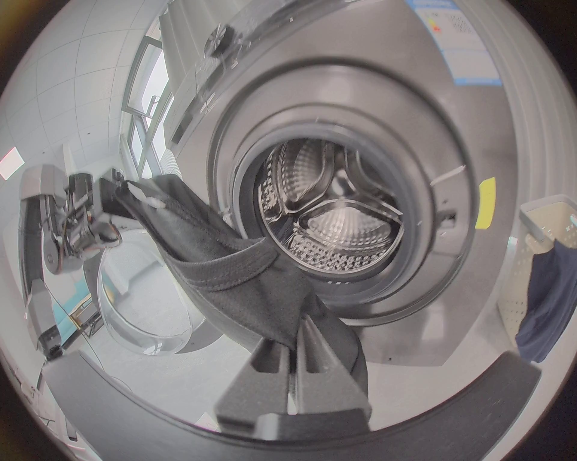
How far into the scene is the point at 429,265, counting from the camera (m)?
0.162 metres
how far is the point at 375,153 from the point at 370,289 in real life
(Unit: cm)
20.9 centimetres
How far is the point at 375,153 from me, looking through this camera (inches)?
5.4 inches
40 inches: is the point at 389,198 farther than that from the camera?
No
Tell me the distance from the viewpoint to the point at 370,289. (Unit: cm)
23.5 centimetres
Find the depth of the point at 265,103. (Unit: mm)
169 millimetres
